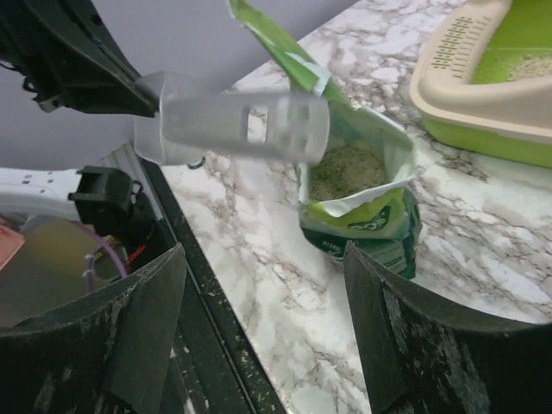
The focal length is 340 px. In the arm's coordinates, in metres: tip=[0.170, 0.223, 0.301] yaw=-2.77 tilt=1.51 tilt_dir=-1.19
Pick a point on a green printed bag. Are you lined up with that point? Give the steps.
Green printed bag: pixel (378, 217)
Spot straight below the gripper: (354, 376)
Gap right in the image ≈ 0.055 m
Gap up in the image ≈ 0.081 m
Image right, in the arm's axes = (cos(yaw), sin(yaw)) = (cos(-2.77), sin(-2.77)) = (-0.932, -0.363)
Image up, in the arm's axes = (-sin(yaw), cos(yaw)) = (0.363, -0.932)
Move = gap right × image right + gap up × image up = 0.055 × (-0.932, -0.363) + 0.081 × (0.363, -0.932) = (-0.022, -0.095) m
New position = tip + move = (0.170, 0.223) + (-0.022, -0.095) = (0.148, 0.128) m
Distance to move = √((-0.022)² + (-0.095)²) = 0.098 m
Lined up (within 0.02 m)? 0.098 ≥ 0.02, so no
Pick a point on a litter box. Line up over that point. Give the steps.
Litter box: pixel (476, 111)
Spot straight below the gripper: (354, 376)
Gap right in the image ≈ 0.199 m
Gap up in the image ≈ 0.260 m
Image right, in the arm's axes = (cos(yaw), sin(yaw)) = (cos(-2.77), sin(-2.77)) = (-0.932, -0.363)
Image up, in the arm's axes = (-sin(yaw), cos(yaw)) = (0.363, -0.932)
Move = gap right × image right + gap up × image up = 0.199 × (-0.932, -0.363) + 0.260 × (0.363, -0.932) = (-0.091, -0.315) m
New position = tip + move = (0.170, 0.223) + (-0.091, -0.315) = (0.079, -0.092) m
Distance to move = √((-0.091)² + (-0.315)²) = 0.328 m
Lined up before the move (within 0.02 m)? 0.328 ≥ 0.02, so no
